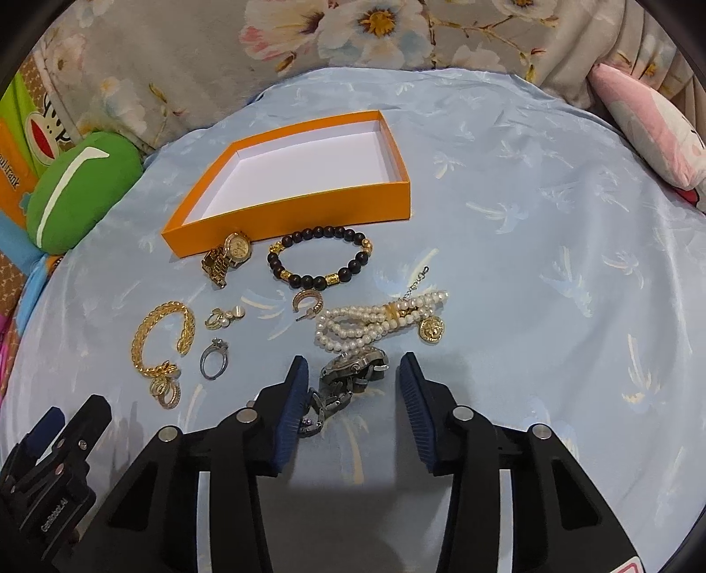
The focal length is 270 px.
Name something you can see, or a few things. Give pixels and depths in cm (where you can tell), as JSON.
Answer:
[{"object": "empty orange box", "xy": [281, 215], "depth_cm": 18.7}, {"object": "pearl bracelet", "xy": [376, 321]}, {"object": "gold chain bangle", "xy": [161, 339]}, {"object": "pink plush", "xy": [648, 127]}, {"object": "gold watch", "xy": [227, 257], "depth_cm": 18.2}, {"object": "dark bead bracelet", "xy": [320, 259]}]

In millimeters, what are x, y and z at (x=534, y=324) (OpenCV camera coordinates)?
(98, 15, 126)

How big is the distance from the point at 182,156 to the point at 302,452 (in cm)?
51.9

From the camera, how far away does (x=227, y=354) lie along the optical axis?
145mm

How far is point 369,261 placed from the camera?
172 mm

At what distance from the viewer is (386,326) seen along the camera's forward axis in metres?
0.133

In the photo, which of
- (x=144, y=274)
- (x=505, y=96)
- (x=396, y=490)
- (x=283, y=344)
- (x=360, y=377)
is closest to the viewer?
(x=396, y=490)

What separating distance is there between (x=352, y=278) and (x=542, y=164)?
26.8 centimetres

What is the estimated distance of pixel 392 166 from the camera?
237 millimetres

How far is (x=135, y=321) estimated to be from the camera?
175mm

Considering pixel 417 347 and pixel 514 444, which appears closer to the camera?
pixel 514 444

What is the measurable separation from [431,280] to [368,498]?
12.0cm

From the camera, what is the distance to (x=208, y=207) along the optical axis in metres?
0.257

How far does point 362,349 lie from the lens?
0.423ft

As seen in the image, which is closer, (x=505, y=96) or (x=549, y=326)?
(x=549, y=326)

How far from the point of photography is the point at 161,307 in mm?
171

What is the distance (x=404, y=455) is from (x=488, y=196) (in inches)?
7.86

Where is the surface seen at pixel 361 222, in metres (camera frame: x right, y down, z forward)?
(0.005, -0.054, 0.196)
